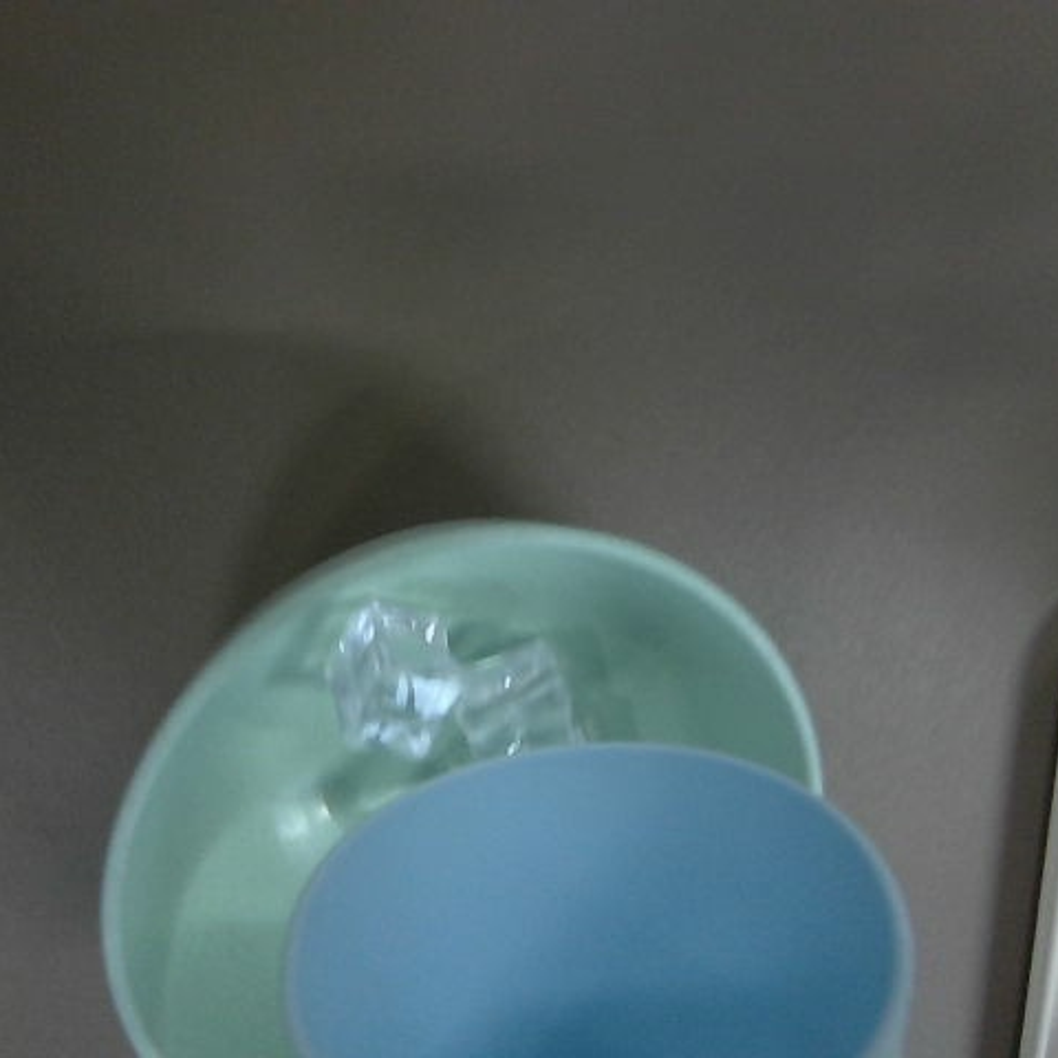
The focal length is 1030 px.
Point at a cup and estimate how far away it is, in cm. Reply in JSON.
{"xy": [721, 920], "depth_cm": 16.2}
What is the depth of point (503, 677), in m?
0.219
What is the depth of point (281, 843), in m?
0.213
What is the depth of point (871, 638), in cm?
25.1
